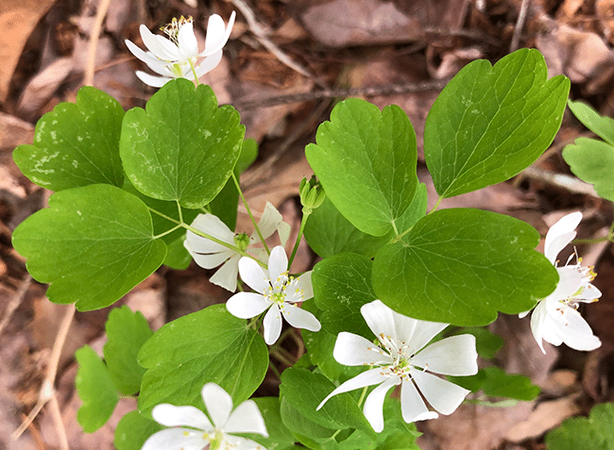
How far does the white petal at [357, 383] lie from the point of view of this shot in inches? It's about 3.1 inches away.
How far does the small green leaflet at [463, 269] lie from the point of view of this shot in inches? It's about 2.9 inches away.
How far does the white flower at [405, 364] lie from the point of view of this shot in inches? It's about 3.3 inches away.
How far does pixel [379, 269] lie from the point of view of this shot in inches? It's about 3.0 inches away.
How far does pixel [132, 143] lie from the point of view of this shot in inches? It's about 3.2 inches away.
